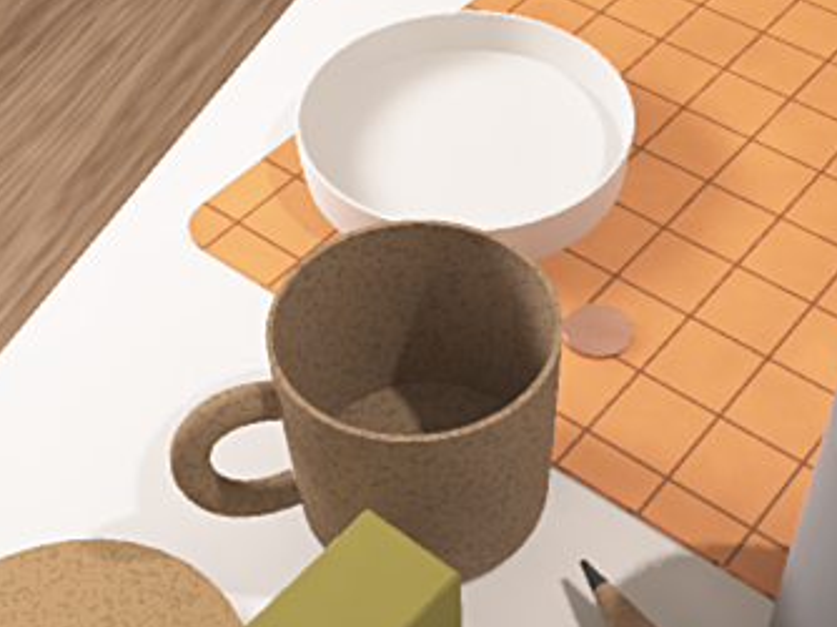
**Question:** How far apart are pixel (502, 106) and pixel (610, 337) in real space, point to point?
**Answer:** ~0.110 m.

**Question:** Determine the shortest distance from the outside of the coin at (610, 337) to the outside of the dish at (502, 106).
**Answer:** ~0.025 m.

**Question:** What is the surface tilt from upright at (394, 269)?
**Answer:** ~1 deg.

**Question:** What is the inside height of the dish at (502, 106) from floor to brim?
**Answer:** ~0.015 m.

